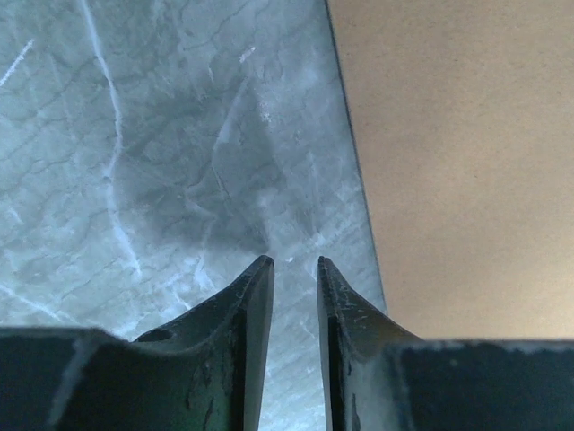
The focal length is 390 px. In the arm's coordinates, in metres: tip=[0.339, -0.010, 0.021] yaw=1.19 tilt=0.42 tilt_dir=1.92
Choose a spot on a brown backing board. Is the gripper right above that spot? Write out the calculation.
Brown backing board: pixel (521, 96)
Where the gripper would land: (288, 249)
Gap right in the picture ≈ 0.092 m
Gap up in the picture ≈ 0.054 m
Picture right, in the arm's axes = (cos(yaw), sin(yaw)) = (cos(1.19), sin(1.19)) = (0.372, 0.928)
Picture up, in the arm's axes = (-sin(yaw), cos(yaw)) = (-0.928, 0.372)
Move = gap right * picture right + gap up * picture up = 0.092 * (0.372, 0.928) + 0.054 * (-0.928, 0.372) = (-0.016, 0.105) m
New position = tip + move = (0.339, -0.010) + (-0.016, 0.105) = (0.323, 0.095) m
Distance to move = sqrt((-0.016)^2 + 0.105^2) = 0.106 m
Lined up (within 0.02 m)? 0.106 >= 0.02, so no
